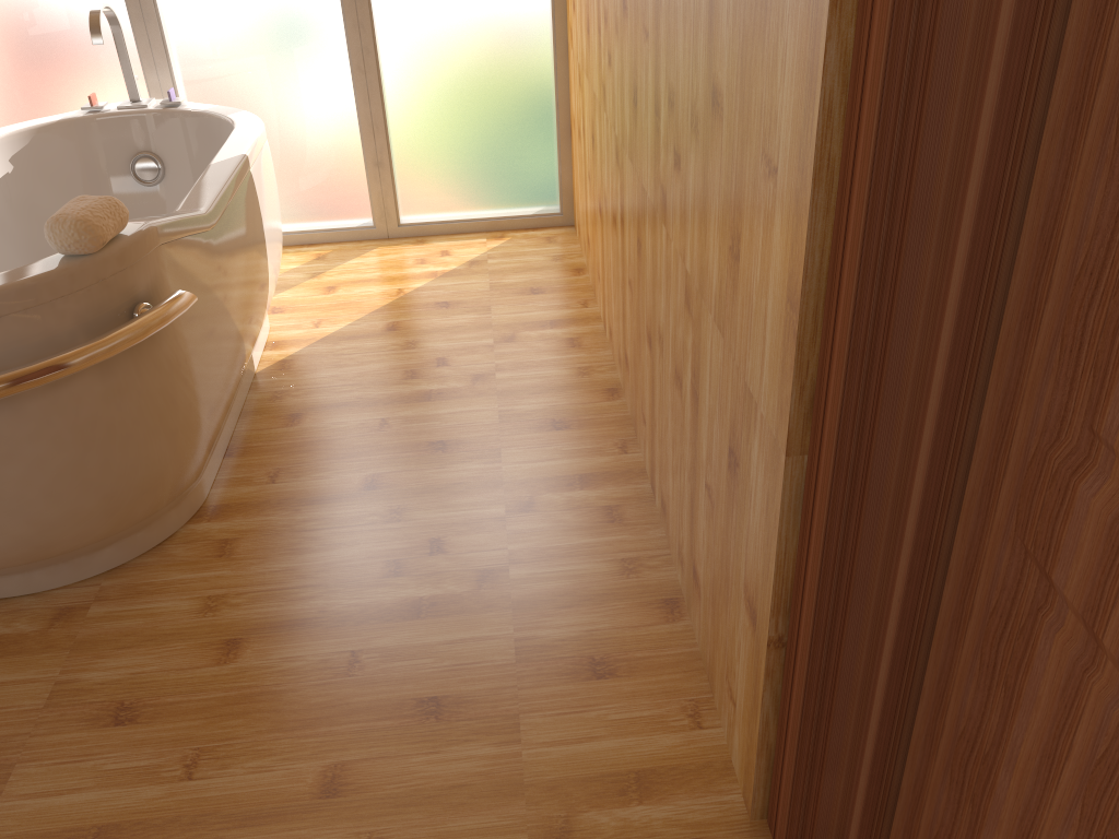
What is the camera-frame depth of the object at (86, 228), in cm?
168.4
